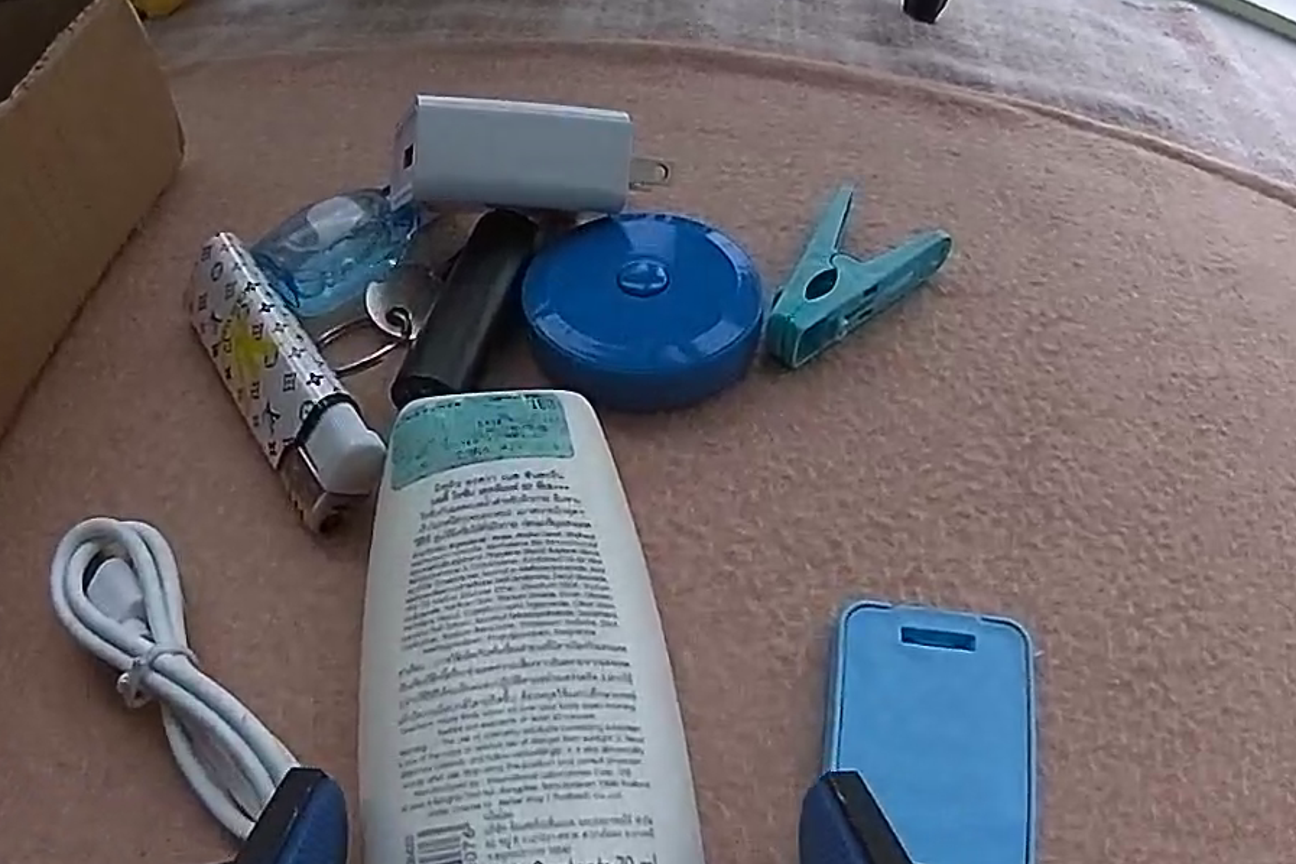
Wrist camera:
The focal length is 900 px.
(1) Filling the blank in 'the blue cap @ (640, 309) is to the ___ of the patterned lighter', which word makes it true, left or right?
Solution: right
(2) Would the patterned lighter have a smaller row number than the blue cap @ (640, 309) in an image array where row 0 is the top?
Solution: no
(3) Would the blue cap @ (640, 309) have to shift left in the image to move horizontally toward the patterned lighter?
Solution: yes
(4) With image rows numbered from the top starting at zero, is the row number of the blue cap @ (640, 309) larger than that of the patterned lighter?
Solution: no
